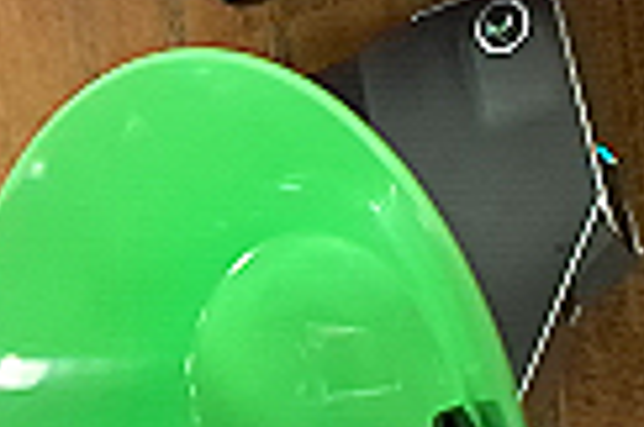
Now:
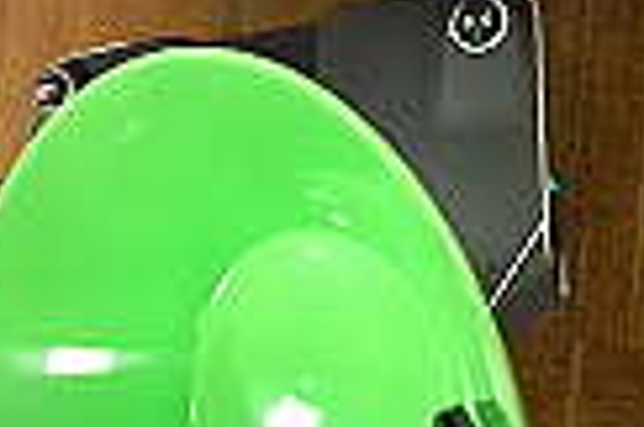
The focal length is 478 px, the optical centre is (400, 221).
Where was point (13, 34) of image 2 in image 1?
hidden
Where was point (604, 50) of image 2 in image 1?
out of view
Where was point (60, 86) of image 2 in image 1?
hidden
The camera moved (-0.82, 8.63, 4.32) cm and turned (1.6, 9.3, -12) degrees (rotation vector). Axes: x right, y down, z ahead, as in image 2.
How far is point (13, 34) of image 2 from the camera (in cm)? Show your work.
In image 1: hidden, so can't triangulate
Depth by eye ≈ 103.8 cm
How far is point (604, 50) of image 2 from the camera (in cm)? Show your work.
In image 1: out of view, so can't triangulate
Depth by eye ≈ 67.2 cm
